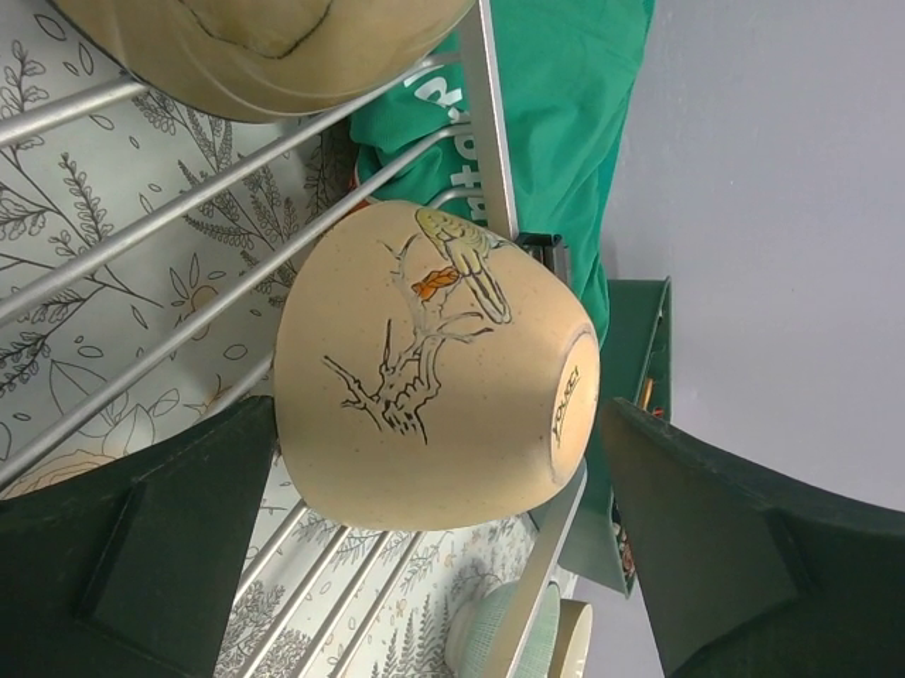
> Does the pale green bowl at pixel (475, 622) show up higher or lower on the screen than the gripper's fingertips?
lower
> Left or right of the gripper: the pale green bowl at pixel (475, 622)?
right
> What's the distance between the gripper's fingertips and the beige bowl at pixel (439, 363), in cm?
2.0 centimetres
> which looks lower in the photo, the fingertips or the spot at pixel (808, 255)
the fingertips
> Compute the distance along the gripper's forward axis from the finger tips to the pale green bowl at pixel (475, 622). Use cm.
1.1 centimetres
